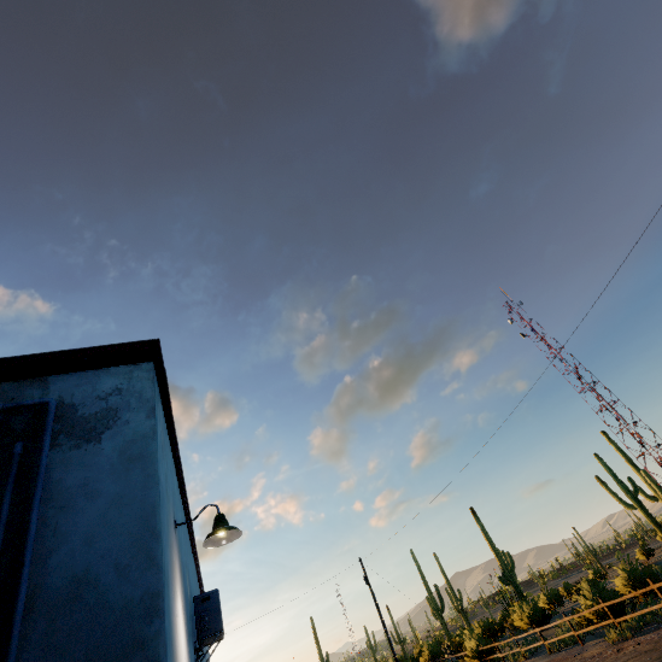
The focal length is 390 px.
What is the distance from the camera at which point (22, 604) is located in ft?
8.70

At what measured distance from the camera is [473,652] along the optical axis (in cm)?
2236

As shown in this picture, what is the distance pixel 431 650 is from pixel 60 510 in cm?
4570

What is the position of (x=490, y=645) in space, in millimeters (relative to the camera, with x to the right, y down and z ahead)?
(8348, 16443, 20990)

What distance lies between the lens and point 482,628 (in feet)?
113

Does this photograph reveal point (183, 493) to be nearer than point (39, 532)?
No

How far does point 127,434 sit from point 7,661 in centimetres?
161

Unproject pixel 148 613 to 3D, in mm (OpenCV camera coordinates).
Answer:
(-1283, 1989, 2828)

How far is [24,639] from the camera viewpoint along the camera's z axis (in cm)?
263

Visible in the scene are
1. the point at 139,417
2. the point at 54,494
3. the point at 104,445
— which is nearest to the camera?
the point at 54,494

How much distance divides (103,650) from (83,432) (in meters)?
1.72

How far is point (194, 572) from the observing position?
29.5 feet

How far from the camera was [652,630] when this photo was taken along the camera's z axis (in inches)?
469

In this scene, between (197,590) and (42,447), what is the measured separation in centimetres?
765

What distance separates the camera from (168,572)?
341 centimetres

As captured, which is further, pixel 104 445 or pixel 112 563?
pixel 104 445

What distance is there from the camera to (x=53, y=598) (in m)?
2.79

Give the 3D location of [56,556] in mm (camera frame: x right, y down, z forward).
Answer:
(-2041, 1674, 2959)

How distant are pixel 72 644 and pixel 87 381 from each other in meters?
2.21

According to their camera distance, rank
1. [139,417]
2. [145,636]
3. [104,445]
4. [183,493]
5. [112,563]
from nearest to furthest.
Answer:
1. [145,636]
2. [112,563]
3. [104,445]
4. [139,417]
5. [183,493]

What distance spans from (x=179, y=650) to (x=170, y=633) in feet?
2.36

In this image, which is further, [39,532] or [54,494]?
[54,494]

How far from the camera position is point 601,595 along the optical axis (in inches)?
619
